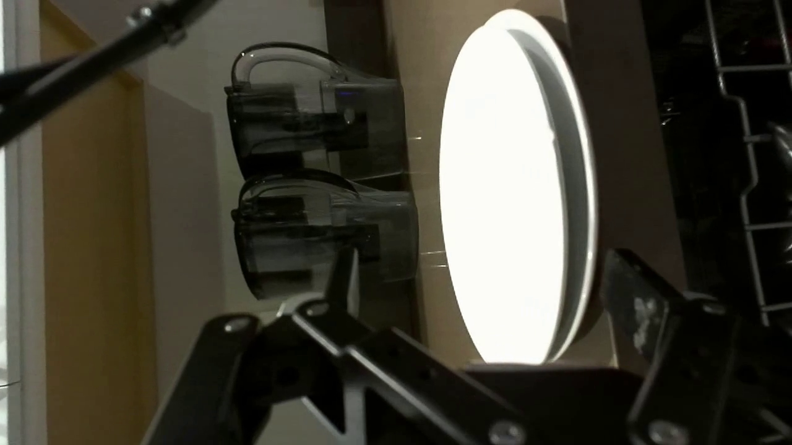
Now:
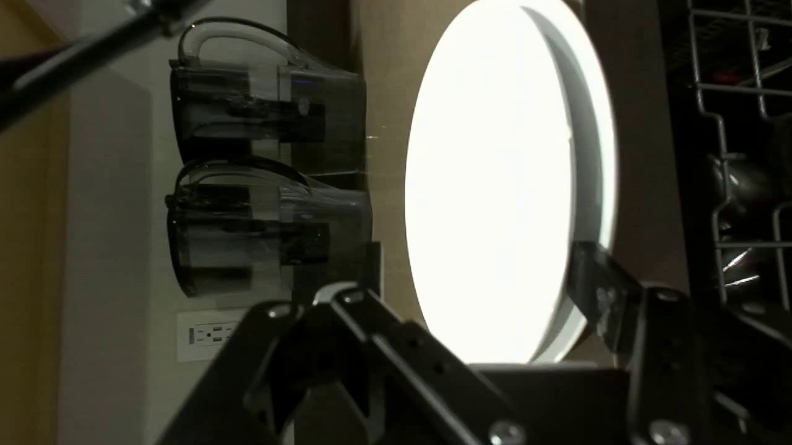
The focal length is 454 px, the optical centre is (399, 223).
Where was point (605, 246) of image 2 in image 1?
[591, 247]
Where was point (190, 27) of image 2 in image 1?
[240, 55]
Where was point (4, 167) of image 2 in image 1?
[98, 196]
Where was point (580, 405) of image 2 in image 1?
on the gripper
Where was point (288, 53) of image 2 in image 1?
[329, 68]
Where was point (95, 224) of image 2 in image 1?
[175, 238]
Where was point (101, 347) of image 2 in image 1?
[188, 346]
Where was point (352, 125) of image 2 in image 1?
[394, 128]
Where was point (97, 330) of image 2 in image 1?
[184, 332]
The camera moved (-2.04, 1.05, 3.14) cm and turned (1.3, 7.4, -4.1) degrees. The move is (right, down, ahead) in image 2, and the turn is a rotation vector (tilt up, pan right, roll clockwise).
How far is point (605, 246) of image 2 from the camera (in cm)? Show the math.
Same point in image 1: (591, 247)
Lens distortion: small
Corrected for the turn = (591, 247) rotated by (-1.3, -7.4, 4.1) degrees = (523, 267)
Shift in x = 523 - 605 = -82 px
Pixels from centre = 523 - 399 = 124 px
Depth = (focal length · move right - pixels from centre · move ahead) / shift = (454 · (-2.04) - 124 · 3.14) / (-82) = (-926.16 - 389.36) / (-82) = -1315.52 / (-82) = 16.0 cm
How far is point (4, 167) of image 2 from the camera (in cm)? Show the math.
Same point in image 1: (98, 196)
Lens distortion: small
Corrected for the turn = (98, 196) rotated by (-1.3, -7.4, 4.1) degrees = (9, 178)
Shift in y = 178 - 167 = 11 px
Pixels from centre = 178 - 223 = -45 px
Depth = (focal length · move down - pixels from centre · move ahead) / shift = (454 · 1.05 - (-45) · 3.14) / 11 = (476.7 - (-141.3)) / 11 = 618 / 11 = 56.2 cm
